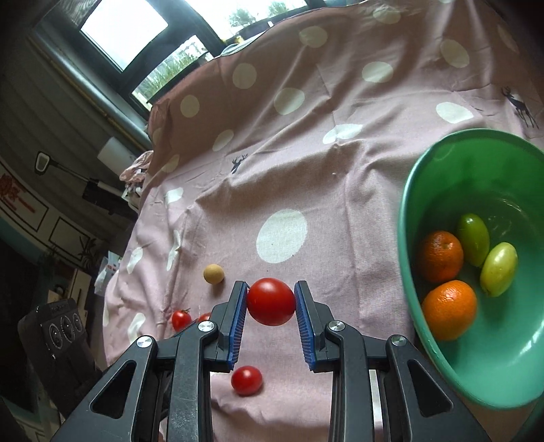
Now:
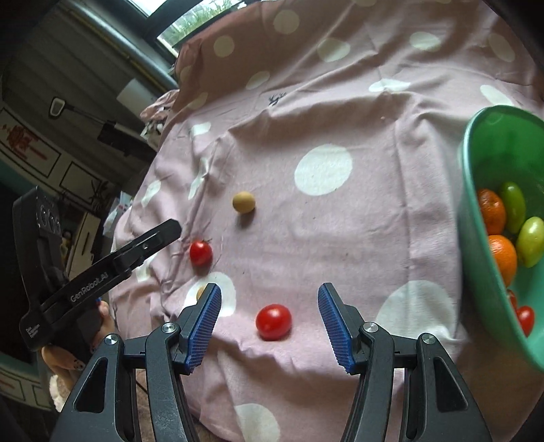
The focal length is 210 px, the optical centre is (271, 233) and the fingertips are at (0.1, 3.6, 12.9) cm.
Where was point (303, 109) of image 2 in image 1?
[259, 176]
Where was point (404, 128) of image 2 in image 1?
[352, 183]
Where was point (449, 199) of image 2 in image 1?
[396, 255]
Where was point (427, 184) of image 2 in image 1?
[374, 243]
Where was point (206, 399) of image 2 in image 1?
out of view
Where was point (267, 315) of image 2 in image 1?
[240, 375]
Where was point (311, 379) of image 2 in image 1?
[281, 428]
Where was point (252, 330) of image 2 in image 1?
[229, 389]
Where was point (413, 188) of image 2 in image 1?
[361, 248]
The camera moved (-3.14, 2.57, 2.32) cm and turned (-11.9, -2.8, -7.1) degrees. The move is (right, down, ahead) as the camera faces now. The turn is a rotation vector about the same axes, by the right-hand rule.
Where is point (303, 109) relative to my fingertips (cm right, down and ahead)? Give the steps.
Match in image 1: (259, 176)
Lens distortion: too large to triangulate
Depth by eye ≈ 23.8 cm
Right of the camera ≈ 4.2 cm
Down from the camera ≈ -16.2 cm
From the fingertips = (right, down, depth) - fingertips = (4.2, -16.2, 23.8) - (0.1, 3.6, 12.9) = (4.1, -19.8, 10.9) cm
Between the fingers? no
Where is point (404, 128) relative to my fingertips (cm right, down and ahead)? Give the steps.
Match in image 1: (352, 183)
Lens distortion: too large to triangulate
Depth by eye ≈ 16.0 cm
Right of the camera ≈ 13.4 cm
Down from the camera ≈ -10.6 cm
From the fingertips = (right, down, depth) - fingertips = (13.4, -10.6, 16.0) - (0.1, 3.6, 12.9) = (13.3, -14.2, 3.1) cm
Between the fingers? no
